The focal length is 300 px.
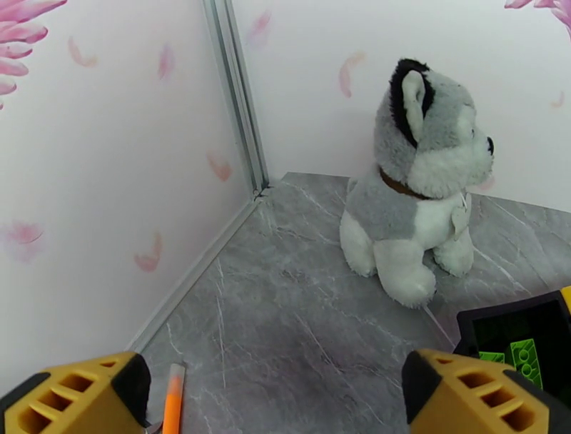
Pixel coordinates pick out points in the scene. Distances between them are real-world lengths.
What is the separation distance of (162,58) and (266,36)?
0.174 metres

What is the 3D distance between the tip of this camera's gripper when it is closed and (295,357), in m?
0.193

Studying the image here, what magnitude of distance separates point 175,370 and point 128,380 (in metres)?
0.212

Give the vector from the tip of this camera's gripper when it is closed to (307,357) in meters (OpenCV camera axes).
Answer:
(0.027, 0.078, 0.173)

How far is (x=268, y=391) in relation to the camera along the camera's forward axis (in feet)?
0.789

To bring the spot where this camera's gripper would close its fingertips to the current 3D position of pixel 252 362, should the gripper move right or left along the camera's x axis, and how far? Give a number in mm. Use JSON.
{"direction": "left", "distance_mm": 26}

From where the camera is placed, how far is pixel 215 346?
289 millimetres

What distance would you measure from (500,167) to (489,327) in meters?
0.317

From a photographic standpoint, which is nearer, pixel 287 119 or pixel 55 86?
pixel 55 86

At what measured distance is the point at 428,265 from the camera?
0.319 meters

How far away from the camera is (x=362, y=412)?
0.207 metres

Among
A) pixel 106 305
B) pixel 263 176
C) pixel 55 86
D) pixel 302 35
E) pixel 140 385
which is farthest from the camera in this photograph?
pixel 263 176

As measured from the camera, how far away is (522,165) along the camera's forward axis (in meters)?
0.338

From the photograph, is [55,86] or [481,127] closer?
[55,86]

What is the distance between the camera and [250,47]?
17.22 inches

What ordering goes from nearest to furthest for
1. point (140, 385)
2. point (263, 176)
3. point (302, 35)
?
point (140, 385), point (302, 35), point (263, 176)

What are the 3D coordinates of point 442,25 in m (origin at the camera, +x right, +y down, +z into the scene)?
(0.229, -0.272, 0.287)

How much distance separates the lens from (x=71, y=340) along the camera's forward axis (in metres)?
0.268

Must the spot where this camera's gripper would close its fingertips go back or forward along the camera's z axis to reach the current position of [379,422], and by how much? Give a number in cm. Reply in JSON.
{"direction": "forward", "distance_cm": 10.5}

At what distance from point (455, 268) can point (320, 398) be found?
20.3 centimetres

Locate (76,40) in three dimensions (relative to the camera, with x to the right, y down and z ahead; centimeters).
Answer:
(-22.6, -20.7, 22.5)

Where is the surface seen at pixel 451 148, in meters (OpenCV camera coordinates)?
(0.130, -0.056, 0.188)

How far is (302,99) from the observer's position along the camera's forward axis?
1.514 feet

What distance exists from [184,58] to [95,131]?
0.605 feet

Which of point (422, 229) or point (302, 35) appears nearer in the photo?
point (422, 229)

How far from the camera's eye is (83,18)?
220mm

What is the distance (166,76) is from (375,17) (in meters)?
0.307
